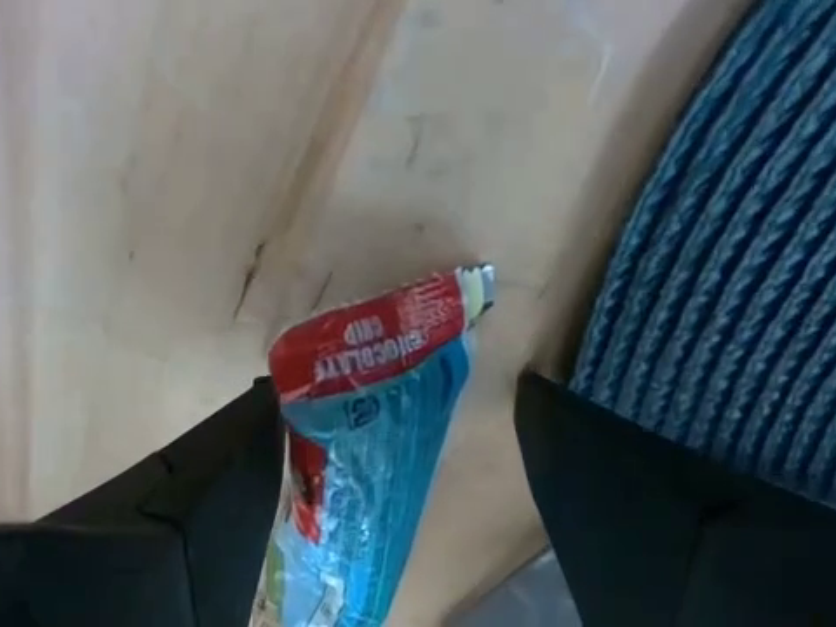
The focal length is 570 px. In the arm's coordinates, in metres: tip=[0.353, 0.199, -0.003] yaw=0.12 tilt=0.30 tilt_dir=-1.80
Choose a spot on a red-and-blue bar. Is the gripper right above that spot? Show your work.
Red-and-blue bar: at (368, 418)
Going straight down, the gripper lands at: (416, 406)
Error right in the picture ~ -0.008 m
Error up in the picture ~ 0.018 m, ignoring height (the point only appears below the landing spot because of the viewpoint)
Picture right, in the arm's axes = (cos(yaw), sin(yaw)) = (cos(0.12), sin(0.12)) = (0.993, 0.120)
Picture up, in the arm's axes = (-sin(yaw), cos(yaw)) = (-0.120, 0.993)
Move = error right * picture right + error up * picture up = -0.008 * (0.993, 0.120) + 0.018 * (-0.120, 0.993) = (-0.010, 0.017) m
New position = tip + move = (0.353, 0.199) + (-0.010, 0.017) = (0.343, 0.216) m
Distance to move = sqrt((-0.010)**2 + 0.017**2) = 0.01972 m
Lined up (within 0.02 m)? 0.01972 < 0.02, so yes
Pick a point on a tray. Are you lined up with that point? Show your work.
Tray: at (782, 262)
Going straight down, the gripper lands at: (416, 406)
Error right in the picture ~ 0.051 m
Error up in the picture ~ 0.037 m
Picture right, in the arm's axes = (cos(yaw), sin(yaw)) = (cos(0.12), sin(0.12)) = (0.993, 0.120)
Picture up, in the arm's axes = (-sin(yaw), cos(yaw)) = (-0.120, 0.993)
Move = error right * picture right + error up * picture up = 0.051 * (0.993, 0.120) + 0.037 * (-0.120, 0.993) = (0.046, 0.043) m
New position = tip + move = (0.353, 0.199) + (0.046, 0.043) = (0.399, 0.242) m
Distance to move = sqrt(0.046**2 + 0.043**2) = 0.063 m
Lined up (within 0.02 m)? 0.063 >= 0.02, so no
